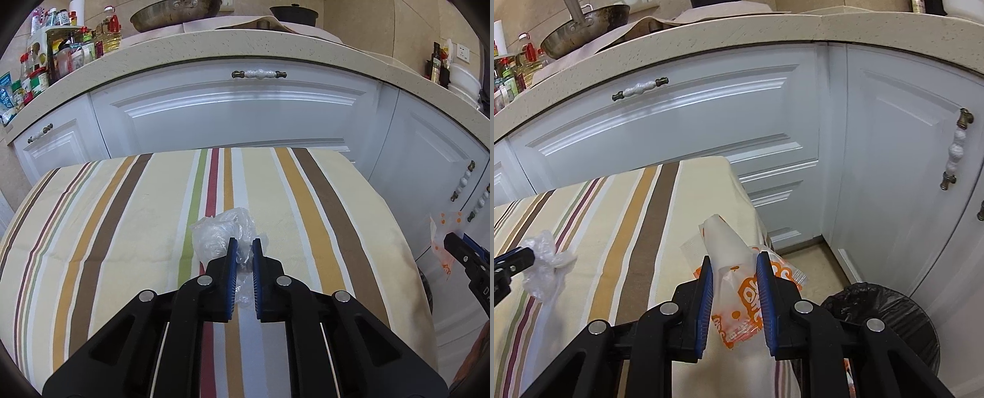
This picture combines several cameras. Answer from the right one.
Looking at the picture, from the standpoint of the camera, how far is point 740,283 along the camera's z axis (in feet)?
0.389

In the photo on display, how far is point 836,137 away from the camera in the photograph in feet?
1.834

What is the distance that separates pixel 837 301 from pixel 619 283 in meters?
0.355

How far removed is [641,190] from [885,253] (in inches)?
19.88

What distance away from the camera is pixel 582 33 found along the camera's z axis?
1.407 feet

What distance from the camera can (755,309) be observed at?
0.375 ft

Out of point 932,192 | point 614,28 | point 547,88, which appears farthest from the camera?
point 614,28

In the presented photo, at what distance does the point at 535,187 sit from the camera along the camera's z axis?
0.469 metres

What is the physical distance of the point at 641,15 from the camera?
69.5 cm

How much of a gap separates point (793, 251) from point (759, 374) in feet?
2.536

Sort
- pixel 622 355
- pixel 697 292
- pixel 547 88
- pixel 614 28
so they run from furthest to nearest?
pixel 614 28, pixel 547 88, pixel 697 292, pixel 622 355

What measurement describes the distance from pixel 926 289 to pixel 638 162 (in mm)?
667

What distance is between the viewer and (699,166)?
0.350m

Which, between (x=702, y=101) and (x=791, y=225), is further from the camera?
(x=791, y=225)

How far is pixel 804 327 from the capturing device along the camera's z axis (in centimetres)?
7.0

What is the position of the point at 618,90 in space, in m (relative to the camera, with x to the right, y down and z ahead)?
(-0.243, -0.221, 0.402)

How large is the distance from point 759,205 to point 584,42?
0.713 metres

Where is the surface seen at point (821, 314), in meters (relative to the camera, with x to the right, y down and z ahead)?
(0.029, 0.040, 0.072)

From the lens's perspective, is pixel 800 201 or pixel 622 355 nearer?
pixel 622 355

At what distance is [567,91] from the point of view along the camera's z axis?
356 millimetres

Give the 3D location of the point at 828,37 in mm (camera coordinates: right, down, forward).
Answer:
(192, -348, 400)

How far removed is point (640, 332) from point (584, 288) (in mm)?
182

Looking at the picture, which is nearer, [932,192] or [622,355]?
[622,355]
